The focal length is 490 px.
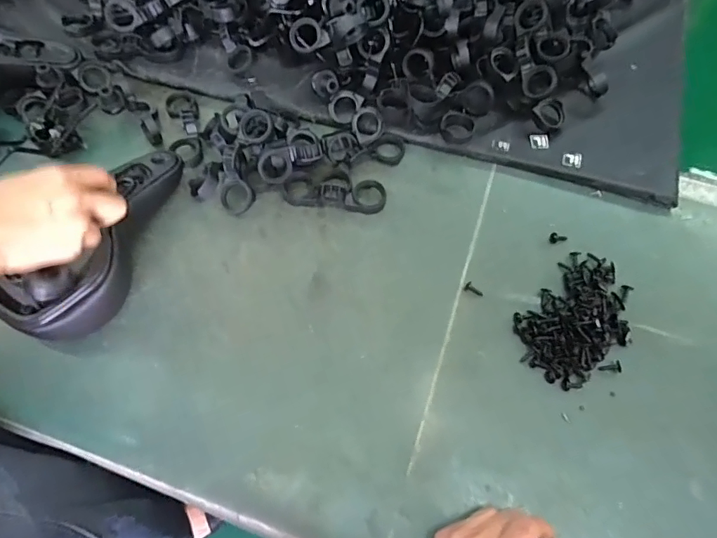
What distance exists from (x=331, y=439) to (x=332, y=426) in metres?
0.012

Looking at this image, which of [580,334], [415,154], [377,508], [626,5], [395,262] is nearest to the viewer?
[377,508]

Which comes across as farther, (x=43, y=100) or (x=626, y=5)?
(x=626, y=5)

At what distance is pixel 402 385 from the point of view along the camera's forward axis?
0.493 metres

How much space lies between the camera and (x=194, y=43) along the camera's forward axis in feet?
2.313

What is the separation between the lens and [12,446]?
21.15 inches

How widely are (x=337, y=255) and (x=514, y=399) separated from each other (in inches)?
9.65

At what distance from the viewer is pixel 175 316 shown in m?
0.536

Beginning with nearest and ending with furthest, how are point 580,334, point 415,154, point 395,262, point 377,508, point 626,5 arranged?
point 377,508
point 580,334
point 395,262
point 415,154
point 626,5

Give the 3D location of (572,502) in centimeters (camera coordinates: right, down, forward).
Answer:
(19.8, 21.6, 45.2)

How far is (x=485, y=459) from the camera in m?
0.464

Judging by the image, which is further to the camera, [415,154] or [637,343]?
[415,154]

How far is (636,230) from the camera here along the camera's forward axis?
563 mm

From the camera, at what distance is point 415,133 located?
2.073 ft

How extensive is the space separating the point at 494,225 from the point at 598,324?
0.513 ft

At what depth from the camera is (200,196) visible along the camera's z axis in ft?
1.945

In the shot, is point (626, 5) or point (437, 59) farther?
point (626, 5)

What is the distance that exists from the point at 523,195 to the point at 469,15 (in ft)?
0.859

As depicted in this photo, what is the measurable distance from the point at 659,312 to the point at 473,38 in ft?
1.329

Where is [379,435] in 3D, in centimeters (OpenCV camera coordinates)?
(2.0, 16.2, 47.5)

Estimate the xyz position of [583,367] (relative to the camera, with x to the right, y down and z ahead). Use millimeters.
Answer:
(229, 100, 498)

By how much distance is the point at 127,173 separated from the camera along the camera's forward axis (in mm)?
576

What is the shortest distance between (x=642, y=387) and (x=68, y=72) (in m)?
0.799
